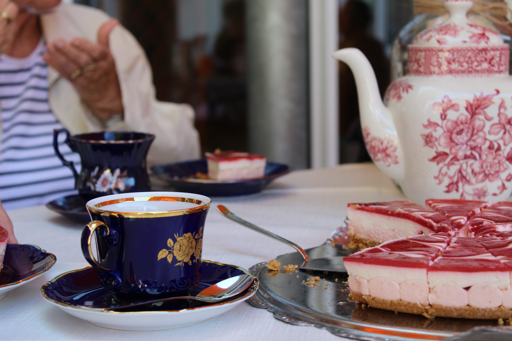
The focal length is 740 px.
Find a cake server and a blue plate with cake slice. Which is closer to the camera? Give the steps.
Cake server: at (308, 260), depth ≈ 60.9 cm
Blue plate with cake slice: at (211, 186), depth ≈ 90.0 cm
Compare the depths: 60.9 < 90.0
Closer to the camera: cake server
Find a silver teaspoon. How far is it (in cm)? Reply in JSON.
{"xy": [202, 296], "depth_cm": 52.2}
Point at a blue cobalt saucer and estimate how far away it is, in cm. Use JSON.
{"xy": [144, 316], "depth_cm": 47.6}
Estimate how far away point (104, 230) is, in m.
0.511
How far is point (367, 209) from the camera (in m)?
0.674
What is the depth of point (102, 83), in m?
1.215
